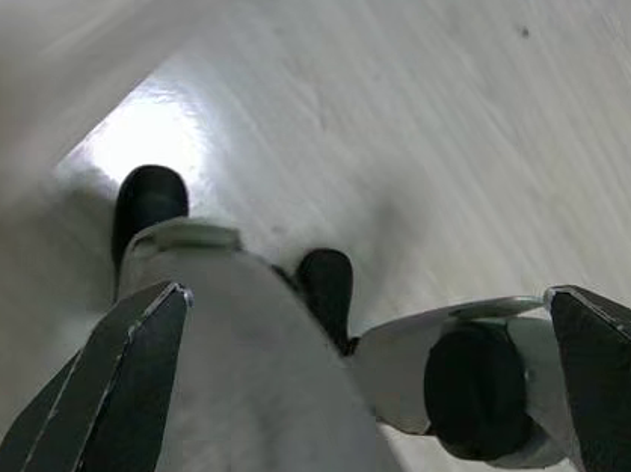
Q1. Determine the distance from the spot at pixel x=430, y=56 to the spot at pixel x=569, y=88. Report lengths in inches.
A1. ~8.4in.

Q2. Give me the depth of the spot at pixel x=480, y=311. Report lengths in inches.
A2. ~15.4in.

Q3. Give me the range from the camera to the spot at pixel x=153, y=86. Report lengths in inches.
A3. ~24.1in.

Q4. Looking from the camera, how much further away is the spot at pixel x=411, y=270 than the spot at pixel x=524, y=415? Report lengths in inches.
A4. ~15.8in.

